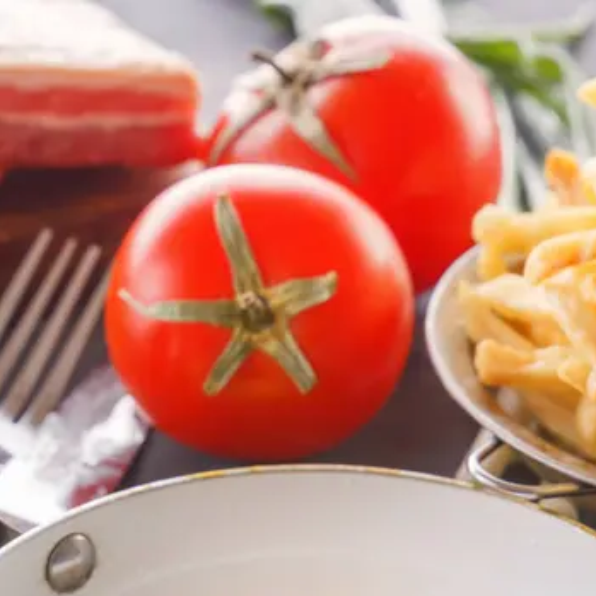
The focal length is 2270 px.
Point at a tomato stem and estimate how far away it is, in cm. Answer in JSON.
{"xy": [248, 309], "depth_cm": 41.6}
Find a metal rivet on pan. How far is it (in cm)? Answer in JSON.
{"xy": [70, 564], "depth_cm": 36.6}
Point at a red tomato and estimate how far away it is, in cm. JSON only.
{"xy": [280, 253], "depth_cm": 42.0}
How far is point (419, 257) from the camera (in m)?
0.49
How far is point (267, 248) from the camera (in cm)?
41.9
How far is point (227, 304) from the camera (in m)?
0.42
